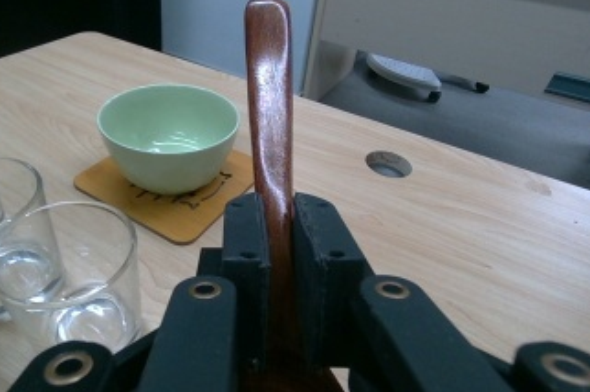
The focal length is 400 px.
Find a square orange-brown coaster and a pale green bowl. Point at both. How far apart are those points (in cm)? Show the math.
Square orange-brown coaster: pixel (176, 215), depth ≈ 34.3 cm
Pale green bowl: pixel (167, 123), depth ≈ 39.8 cm
Gap in the image plane ≈ 9.1 cm
Depth gap = 39.8 - 34.3 = 5.5 cm
Distance = sqrt(gap in the image plane^2 + depth gap^2) = sqrt(9.1^2 + 5.5^2) = 10.6 cm
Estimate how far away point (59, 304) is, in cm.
17.9
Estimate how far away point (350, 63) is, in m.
2.04
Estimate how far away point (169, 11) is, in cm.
181.8
